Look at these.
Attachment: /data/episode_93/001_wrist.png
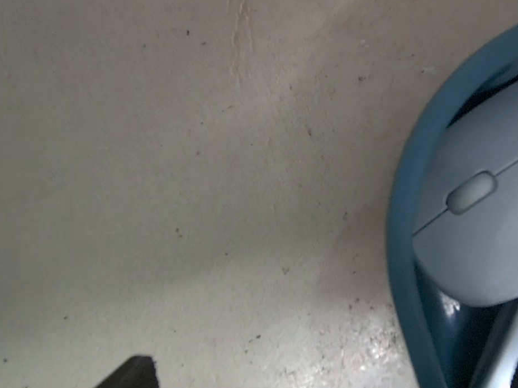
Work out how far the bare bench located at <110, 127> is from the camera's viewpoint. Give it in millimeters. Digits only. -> 154
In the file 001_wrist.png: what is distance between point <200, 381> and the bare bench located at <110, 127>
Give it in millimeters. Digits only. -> 96
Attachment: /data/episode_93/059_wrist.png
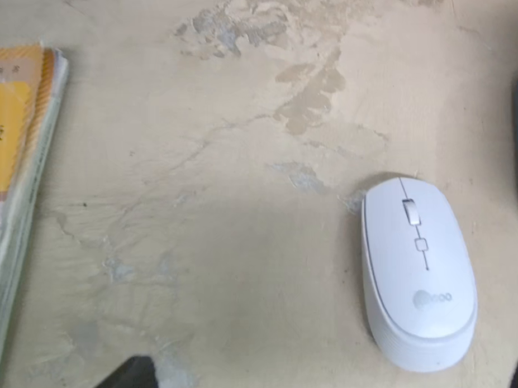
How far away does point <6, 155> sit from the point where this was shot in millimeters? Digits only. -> 227
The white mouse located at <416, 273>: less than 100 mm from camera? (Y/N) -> N
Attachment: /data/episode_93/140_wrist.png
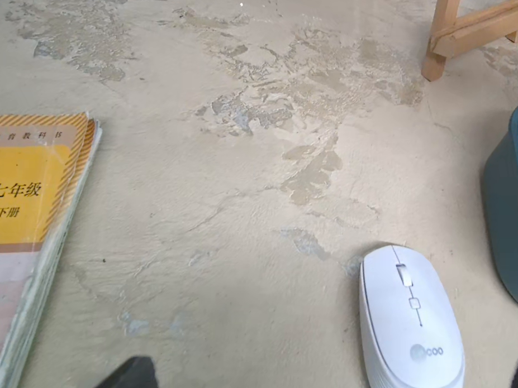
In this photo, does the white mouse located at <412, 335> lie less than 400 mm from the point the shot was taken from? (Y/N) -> Y
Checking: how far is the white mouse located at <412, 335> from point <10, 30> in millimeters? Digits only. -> 366
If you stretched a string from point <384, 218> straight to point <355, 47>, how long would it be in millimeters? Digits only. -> 182
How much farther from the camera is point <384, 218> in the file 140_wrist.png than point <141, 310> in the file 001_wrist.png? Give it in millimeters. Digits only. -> 112
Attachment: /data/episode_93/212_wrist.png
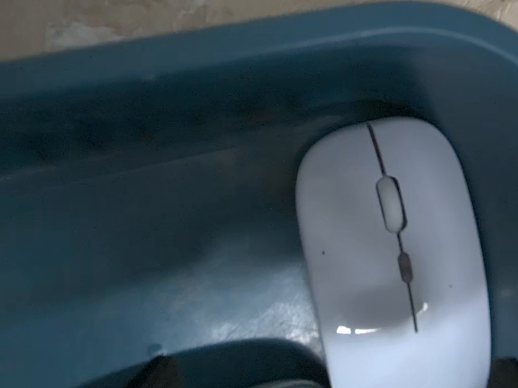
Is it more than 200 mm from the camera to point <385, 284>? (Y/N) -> N
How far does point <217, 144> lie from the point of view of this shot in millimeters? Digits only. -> 122
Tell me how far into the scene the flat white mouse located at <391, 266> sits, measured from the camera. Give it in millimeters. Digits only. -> 107
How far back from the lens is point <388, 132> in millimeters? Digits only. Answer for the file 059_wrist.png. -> 234
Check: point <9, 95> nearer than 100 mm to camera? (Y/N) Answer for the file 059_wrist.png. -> N
